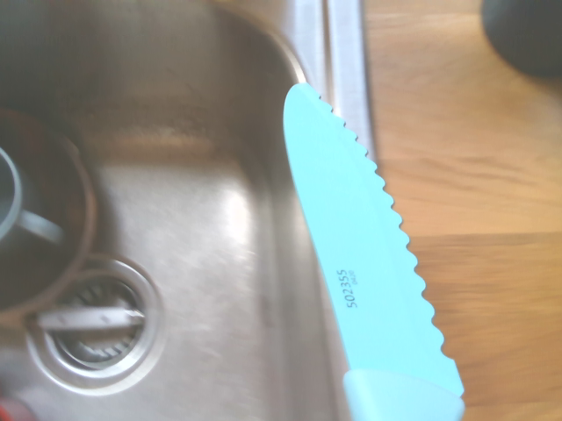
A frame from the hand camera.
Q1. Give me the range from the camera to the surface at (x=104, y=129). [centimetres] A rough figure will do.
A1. 51 centimetres

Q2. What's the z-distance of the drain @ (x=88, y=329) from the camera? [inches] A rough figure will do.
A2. 19 inches

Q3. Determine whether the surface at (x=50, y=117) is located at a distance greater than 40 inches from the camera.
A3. nope

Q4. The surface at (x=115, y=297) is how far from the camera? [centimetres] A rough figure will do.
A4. 49 centimetres

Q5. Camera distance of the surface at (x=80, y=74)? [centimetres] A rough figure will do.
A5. 46 centimetres

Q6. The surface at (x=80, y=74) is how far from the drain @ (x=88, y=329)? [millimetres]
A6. 227 millimetres

